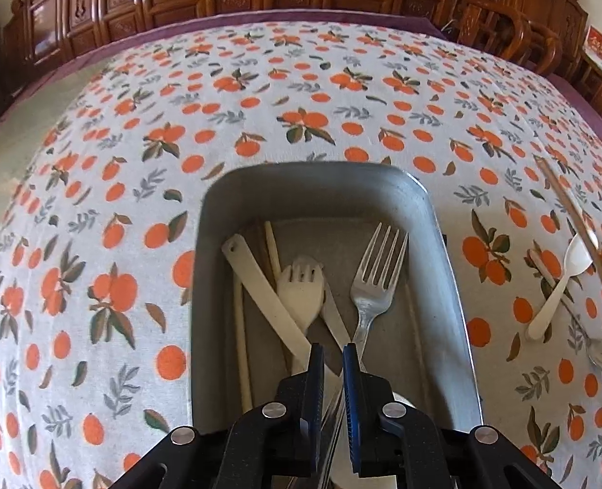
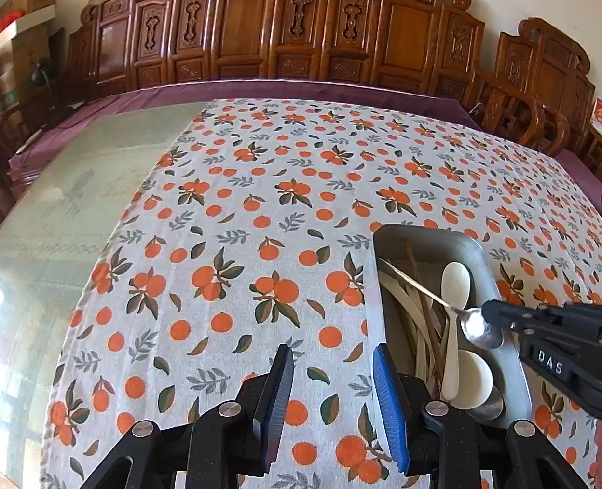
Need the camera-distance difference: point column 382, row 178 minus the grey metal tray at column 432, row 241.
14.0 cm
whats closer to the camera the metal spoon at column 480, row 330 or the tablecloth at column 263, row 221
the metal spoon
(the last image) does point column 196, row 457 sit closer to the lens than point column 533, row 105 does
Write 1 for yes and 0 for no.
1
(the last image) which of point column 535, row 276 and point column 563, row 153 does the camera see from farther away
point column 563, row 153
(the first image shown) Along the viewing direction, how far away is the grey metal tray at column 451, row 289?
12.6 cm
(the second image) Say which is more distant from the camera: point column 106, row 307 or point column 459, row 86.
point column 459, row 86
